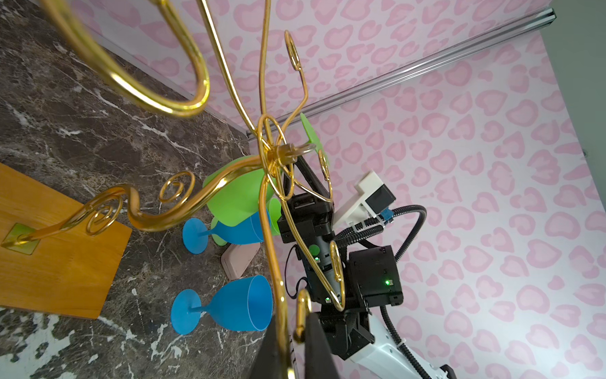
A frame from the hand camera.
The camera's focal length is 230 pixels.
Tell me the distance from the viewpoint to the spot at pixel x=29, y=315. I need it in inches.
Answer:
9.3 in or so.
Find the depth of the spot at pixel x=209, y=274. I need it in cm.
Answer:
Estimated at 51.0 cm.
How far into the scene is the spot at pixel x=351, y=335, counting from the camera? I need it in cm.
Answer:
I'd estimate 31.5 cm.
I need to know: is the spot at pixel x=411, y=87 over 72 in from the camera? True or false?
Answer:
false
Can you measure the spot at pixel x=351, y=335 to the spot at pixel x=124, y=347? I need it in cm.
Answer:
I'd say 32.7 cm.
